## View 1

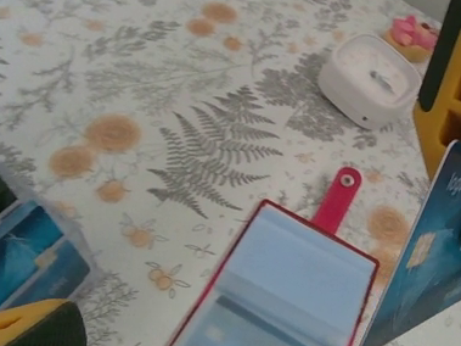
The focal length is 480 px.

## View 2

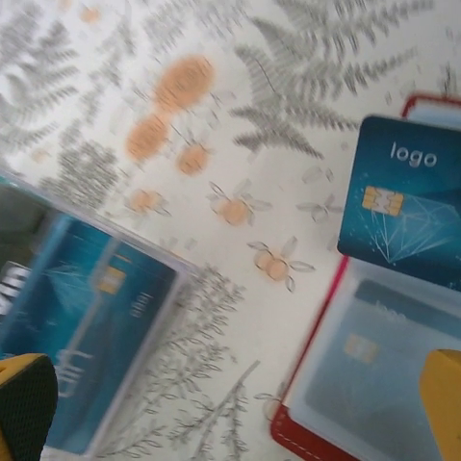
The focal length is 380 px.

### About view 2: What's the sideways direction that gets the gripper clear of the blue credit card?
right

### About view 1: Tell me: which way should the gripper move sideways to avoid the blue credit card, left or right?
left

